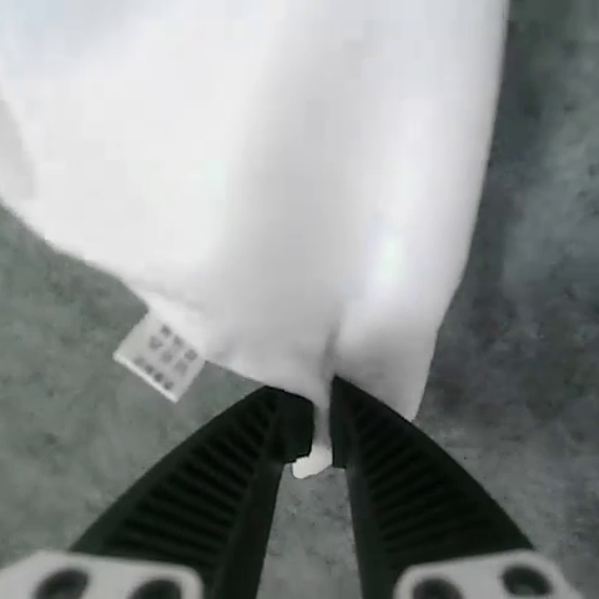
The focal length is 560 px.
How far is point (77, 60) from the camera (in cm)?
9.6
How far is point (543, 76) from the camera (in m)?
0.088
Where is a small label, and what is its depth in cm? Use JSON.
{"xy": [160, 357], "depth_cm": 13.0}
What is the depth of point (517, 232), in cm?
10.3
